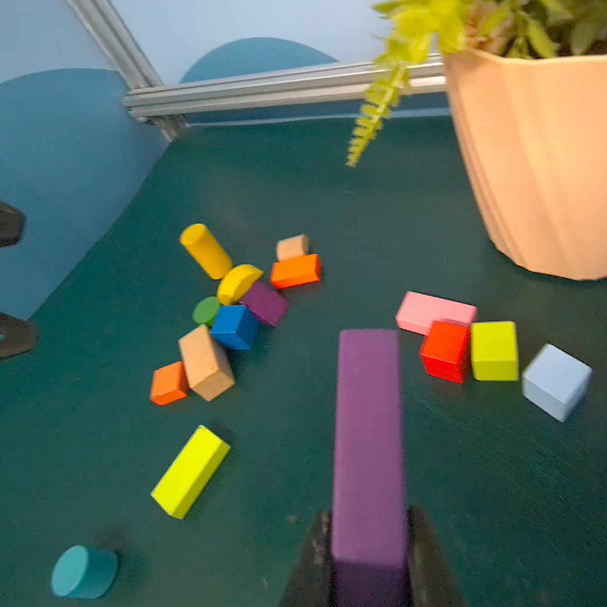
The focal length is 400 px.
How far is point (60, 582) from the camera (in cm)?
28.6
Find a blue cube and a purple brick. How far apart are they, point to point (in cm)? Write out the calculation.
Blue cube: at (557, 378), depth: about 26.3 cm
Purple brick: at (367, 524), depth: about 8.0 cm
Offset in the image plane: about 12.9 cm
Depth offset = 26.3 - 8.0 = 18.3 cm
Distance = sqrt(offset in the image plane^2 + depth offset^2) = sqrt(12.9^2 + 18.3^2) = 22.4 cm
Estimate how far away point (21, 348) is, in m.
0.227
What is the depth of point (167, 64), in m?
0.665
